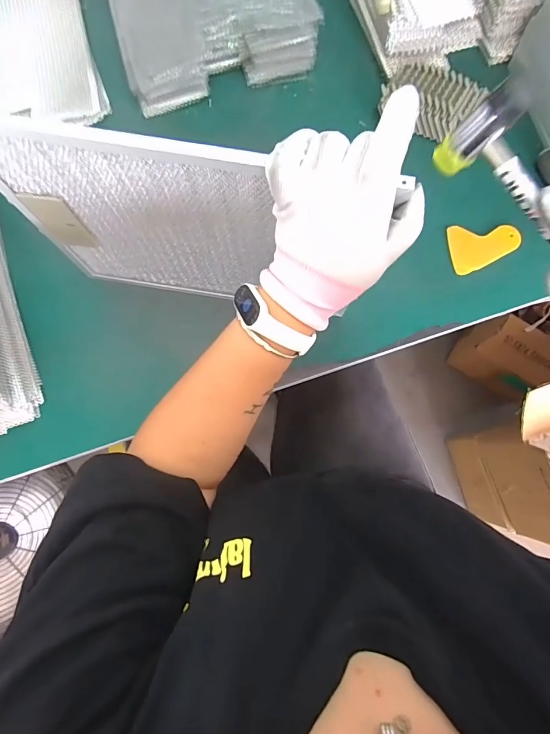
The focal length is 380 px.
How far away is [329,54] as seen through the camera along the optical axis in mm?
575

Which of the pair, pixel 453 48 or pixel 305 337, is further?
pixel 453 48

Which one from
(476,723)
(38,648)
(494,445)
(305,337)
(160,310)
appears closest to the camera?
(476,723)

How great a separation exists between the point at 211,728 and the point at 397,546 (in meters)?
0.148

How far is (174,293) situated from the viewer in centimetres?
52.5

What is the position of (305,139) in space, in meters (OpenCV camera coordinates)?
(0.019, -0.145, 0.244)

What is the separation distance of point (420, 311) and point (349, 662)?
0.420 meters

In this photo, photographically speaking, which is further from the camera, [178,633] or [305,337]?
[305,337]

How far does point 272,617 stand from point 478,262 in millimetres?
492

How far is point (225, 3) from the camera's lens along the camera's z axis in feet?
1.733

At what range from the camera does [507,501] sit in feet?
3.130

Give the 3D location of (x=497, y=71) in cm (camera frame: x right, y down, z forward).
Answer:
(34.2, -45.4, 58.8)

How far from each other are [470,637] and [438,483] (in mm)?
1085

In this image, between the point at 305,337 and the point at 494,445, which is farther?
the point at 494,445

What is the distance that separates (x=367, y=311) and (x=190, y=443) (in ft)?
1.044

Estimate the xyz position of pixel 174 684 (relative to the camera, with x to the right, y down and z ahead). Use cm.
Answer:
(-5.3, 16.6, 20.1)

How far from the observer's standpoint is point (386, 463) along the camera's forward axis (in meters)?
0.591

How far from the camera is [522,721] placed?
0.171 m

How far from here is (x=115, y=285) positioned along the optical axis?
0.518 m

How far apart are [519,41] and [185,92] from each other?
19.21 inches

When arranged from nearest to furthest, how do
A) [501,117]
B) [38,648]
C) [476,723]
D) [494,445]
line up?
[476,723], [38,648], [501,117], [494,445]

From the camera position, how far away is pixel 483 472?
1015mm

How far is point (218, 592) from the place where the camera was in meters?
0.241
